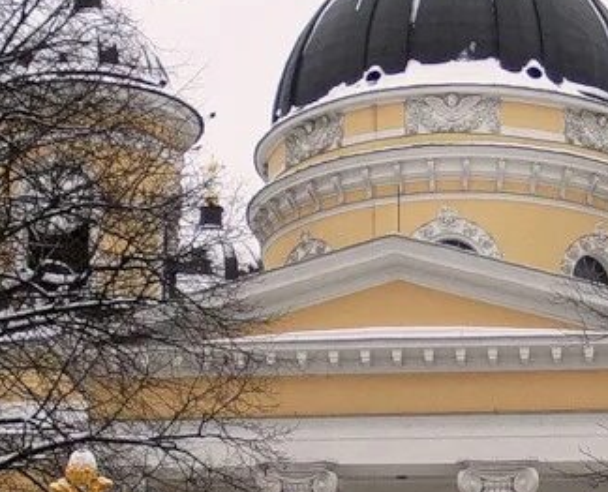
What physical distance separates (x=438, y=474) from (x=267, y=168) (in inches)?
440

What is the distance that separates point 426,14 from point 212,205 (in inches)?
600

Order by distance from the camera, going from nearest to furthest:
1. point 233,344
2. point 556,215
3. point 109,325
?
point 109,325 → point 233,344 → point 556,215

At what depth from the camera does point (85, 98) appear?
18.9 m

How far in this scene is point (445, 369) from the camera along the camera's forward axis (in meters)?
27.9

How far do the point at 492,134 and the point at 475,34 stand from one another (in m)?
2.04

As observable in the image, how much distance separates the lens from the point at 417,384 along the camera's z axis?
2789cm

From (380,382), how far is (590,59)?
10.6m

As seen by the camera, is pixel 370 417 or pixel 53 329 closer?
pixel 53 329

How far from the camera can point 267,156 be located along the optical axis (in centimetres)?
3808

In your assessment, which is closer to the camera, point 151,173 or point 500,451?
point 151,173

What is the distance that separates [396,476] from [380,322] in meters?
2.04

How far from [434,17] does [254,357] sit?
41.9 ft

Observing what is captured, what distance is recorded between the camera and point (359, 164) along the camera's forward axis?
35573 mm

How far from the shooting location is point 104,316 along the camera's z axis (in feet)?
59.9

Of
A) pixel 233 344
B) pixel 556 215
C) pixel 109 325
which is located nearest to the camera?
pixel 109 325

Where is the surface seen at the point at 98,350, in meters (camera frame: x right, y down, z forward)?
(-1.70, 0.86, 18.17)

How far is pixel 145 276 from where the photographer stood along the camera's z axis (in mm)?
19189

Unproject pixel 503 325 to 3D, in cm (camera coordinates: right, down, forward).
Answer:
(260, 103, 2833)

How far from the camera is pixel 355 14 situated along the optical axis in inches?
1474

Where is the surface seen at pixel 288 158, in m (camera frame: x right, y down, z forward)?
(-0.27, -1.49, 37.46)

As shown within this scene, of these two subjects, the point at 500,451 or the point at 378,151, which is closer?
the point at 500,451

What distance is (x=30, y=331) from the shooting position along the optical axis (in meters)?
19.2
